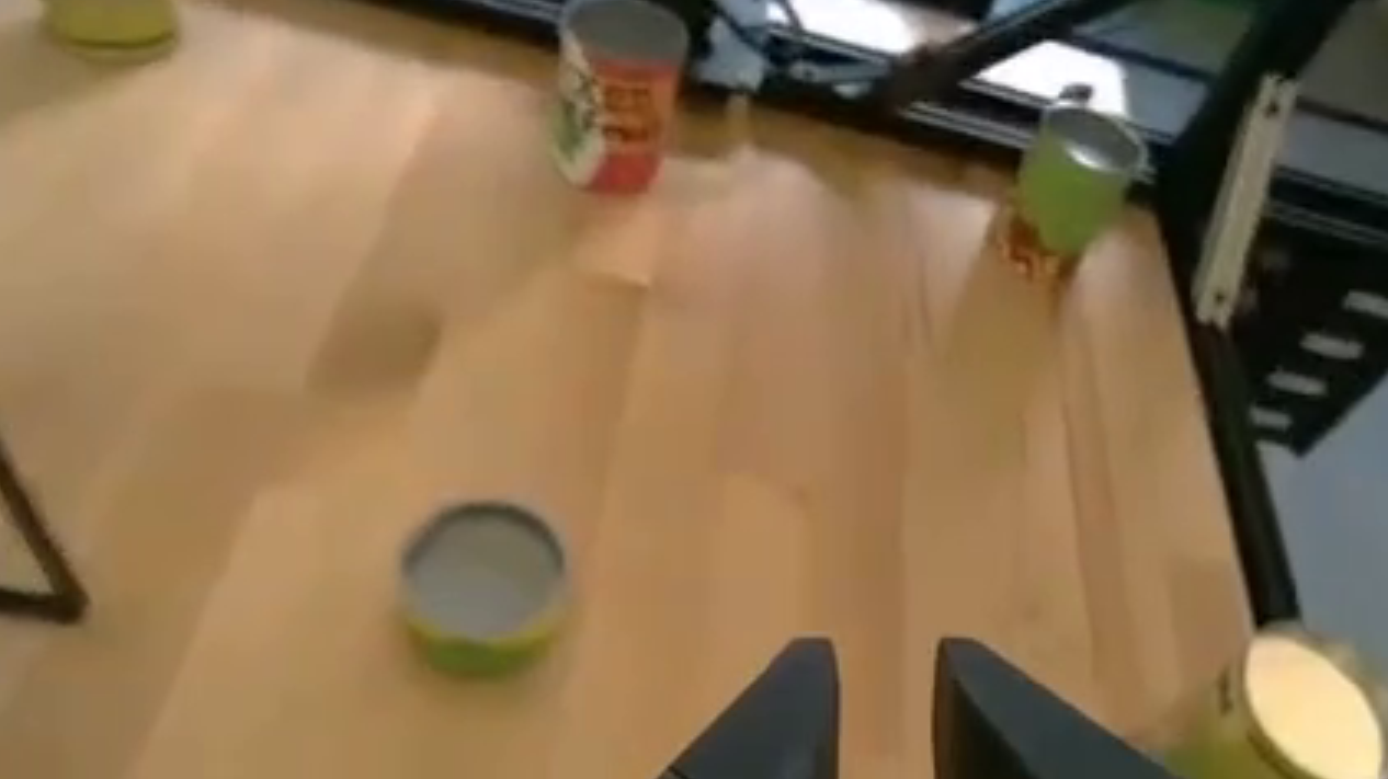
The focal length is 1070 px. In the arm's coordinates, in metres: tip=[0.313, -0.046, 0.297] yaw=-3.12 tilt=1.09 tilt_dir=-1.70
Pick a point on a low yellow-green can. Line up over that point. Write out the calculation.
Low yellow-green can: at (481, 566)
Spot straight below the gripper: below the picture
Error right in the picture ≈ -0.057 m
Error up in the picture ≈ 0.196 m
Picture right, in the arm's axes = (cos(yaw), sin(yaw)) = (cos(-3.12), sin(-3.12)) = (-1.000, -0.022)
Picture up, in the arm's axes = (-sin(yaw), cos(yaw)) = (0.022, -1.000)
Move = error right · picture right + error up · picture up = -0.057 · (-1.000, -0.022) + 0.196 · (0.022, -1.000) = (0.061, -0.195) m
Goal = tip + move = (0.313, -0.046) + (0.061, -0.195) = (0.374, -0.241) m
Distance to move = √(0.061² + (-0.195)²) = 0.204 m
Lined up to begin with (within 0.02 m)? 0.204 ≥ 0.02, so no
